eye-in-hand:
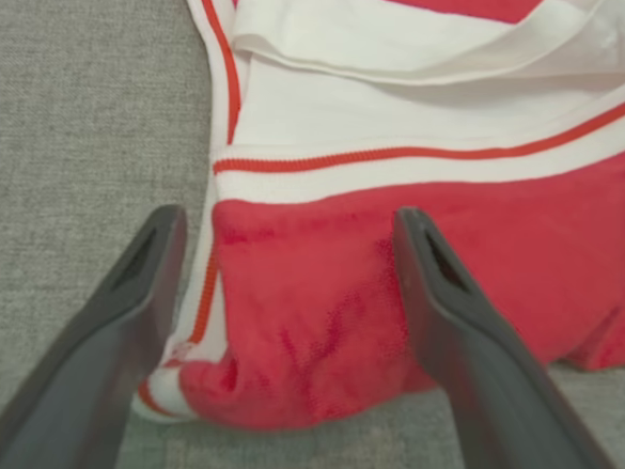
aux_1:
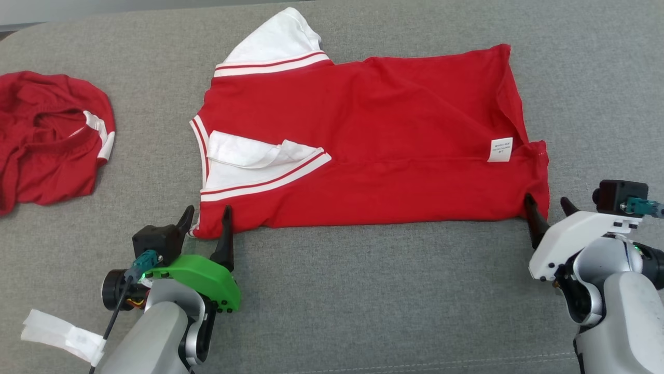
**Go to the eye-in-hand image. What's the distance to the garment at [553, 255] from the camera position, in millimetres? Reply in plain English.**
128 millimetres.

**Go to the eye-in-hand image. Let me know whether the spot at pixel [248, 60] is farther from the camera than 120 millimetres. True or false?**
True.

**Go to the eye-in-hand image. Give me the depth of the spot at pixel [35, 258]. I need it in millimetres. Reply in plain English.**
About 116 millimetres from the camera.

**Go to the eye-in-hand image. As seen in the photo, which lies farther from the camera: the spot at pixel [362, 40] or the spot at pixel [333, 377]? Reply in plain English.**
The spot at pixel [362, 40] sits farther back.

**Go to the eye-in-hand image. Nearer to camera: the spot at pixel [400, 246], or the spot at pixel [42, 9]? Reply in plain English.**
Looks like the spot at pixel [400, 246].

